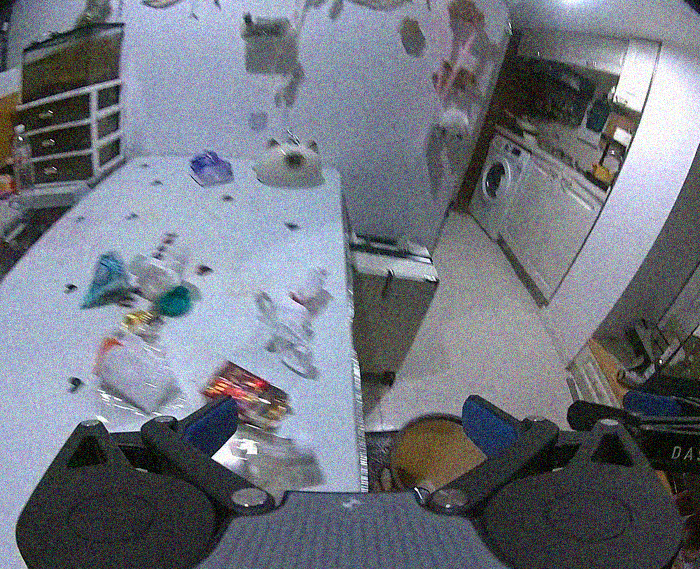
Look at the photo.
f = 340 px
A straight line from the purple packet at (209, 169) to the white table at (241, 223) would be 9.4 inches long.
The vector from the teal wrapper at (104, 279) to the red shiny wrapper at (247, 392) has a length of 12.0 inches.
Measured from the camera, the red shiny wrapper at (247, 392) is 13.8 inches away.
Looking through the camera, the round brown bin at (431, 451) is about 28.9 inches away.
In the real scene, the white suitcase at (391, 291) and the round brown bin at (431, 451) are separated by 19.9 inches, point to point.
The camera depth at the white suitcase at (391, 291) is 41.9 inches.
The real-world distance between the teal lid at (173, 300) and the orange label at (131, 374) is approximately 6.2 inches.
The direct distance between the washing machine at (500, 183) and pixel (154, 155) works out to 100.3 inches.
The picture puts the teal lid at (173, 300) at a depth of 18.1 inches.
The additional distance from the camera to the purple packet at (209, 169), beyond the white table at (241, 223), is 4.1 inches.
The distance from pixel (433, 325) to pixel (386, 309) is 27.1 inches.
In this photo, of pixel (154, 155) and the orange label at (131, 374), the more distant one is pixel (154, 155).
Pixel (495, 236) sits 105.8 inches from the camera.
